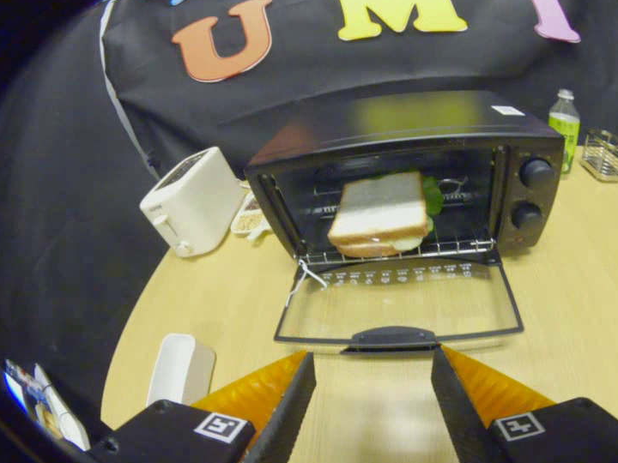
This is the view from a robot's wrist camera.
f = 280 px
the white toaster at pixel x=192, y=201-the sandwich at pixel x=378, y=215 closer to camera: the sandwich
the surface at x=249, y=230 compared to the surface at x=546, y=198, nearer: the surface at x=546, y=198
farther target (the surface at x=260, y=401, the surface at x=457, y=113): the surface at x=457, y=113
